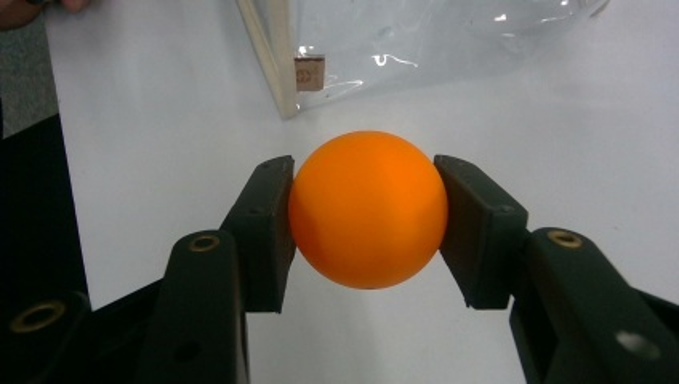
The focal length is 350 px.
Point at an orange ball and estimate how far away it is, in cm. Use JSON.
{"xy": [369, 204], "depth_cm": 8.5}
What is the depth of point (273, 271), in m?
0.080
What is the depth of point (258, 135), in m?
0.245
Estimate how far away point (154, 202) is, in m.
0.241
